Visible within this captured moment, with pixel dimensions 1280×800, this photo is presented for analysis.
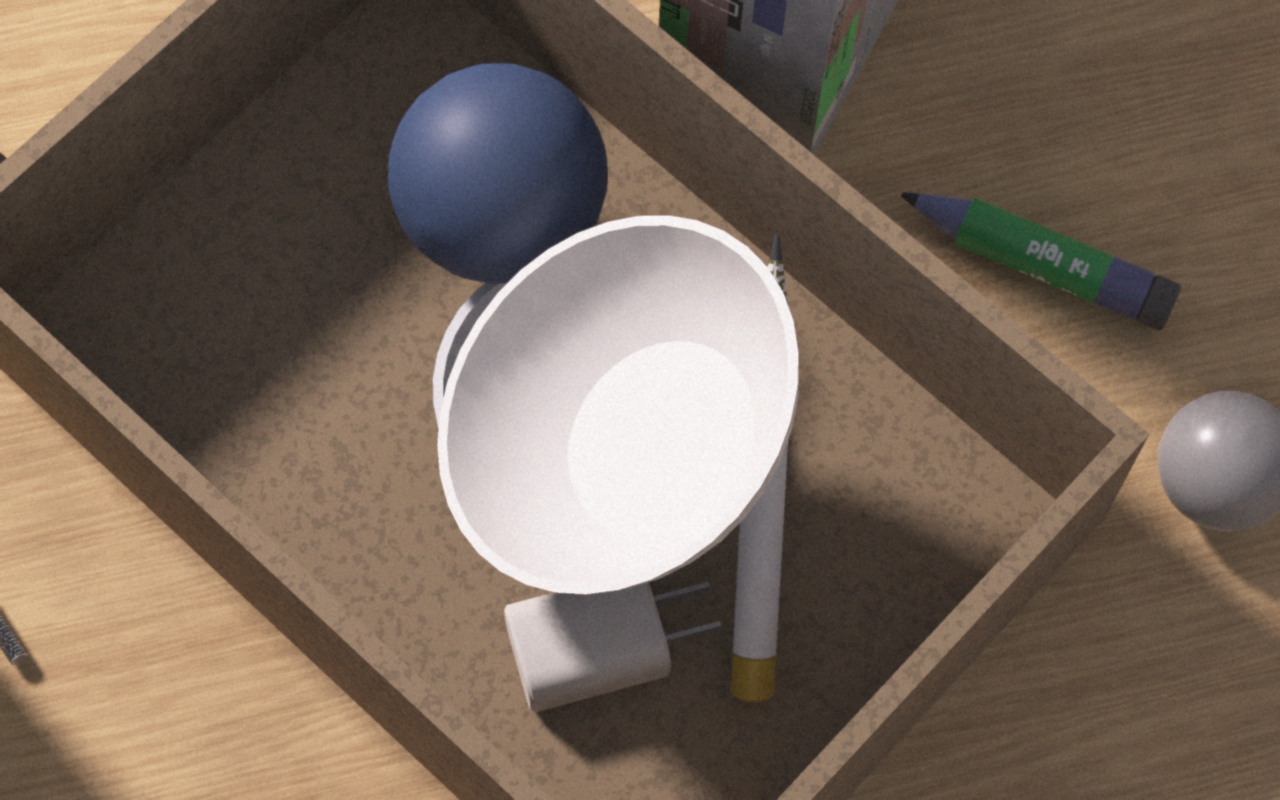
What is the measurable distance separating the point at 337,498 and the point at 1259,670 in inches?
11.27

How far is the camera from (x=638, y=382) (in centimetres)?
83.5

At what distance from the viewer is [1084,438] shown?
0.823 meters

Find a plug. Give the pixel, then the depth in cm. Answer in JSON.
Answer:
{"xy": [593, 642], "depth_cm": 83.1}

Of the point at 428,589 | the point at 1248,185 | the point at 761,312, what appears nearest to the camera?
the point at 761,312

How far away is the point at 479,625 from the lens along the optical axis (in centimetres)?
85.5

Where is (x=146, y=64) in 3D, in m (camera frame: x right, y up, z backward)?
(-0.147, 0.100, -0.842)

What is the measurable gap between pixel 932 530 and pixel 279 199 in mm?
234

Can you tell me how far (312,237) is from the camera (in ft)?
2.956

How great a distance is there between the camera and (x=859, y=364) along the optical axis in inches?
34.98

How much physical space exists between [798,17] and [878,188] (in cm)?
9.6

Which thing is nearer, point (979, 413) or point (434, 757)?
point (434, 757)

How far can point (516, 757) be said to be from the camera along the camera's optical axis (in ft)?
2.759

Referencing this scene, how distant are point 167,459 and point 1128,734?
29.7cm

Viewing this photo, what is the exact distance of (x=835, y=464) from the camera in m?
0.876

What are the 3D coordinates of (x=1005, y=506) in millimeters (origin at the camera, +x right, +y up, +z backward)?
(113, -33, -872)

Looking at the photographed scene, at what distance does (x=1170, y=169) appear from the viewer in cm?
91.8

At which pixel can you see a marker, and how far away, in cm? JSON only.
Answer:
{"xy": [1052, 257], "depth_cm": 88.9}

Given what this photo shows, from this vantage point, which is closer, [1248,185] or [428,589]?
[428,589]
